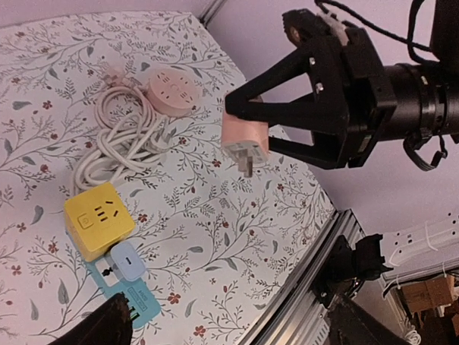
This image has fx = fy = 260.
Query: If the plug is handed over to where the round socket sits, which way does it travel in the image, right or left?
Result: Left
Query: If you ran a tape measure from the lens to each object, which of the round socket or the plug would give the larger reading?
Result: The round socket
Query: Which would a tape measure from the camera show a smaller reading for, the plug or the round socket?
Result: The plug
